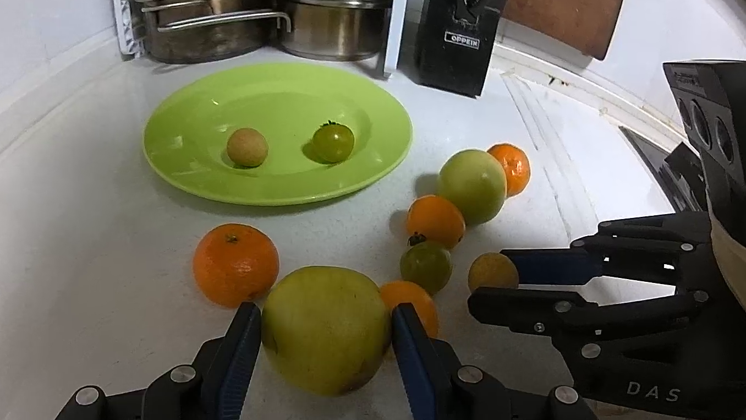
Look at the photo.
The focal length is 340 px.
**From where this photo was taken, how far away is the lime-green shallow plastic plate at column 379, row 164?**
0.227 m

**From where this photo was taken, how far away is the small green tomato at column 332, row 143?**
0.231 m

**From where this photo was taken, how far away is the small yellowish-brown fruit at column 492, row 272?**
0.152 m

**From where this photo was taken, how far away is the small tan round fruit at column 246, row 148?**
0.221 m

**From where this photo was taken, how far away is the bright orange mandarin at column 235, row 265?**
0.146 m

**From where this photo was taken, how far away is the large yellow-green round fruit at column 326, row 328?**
0.104 m

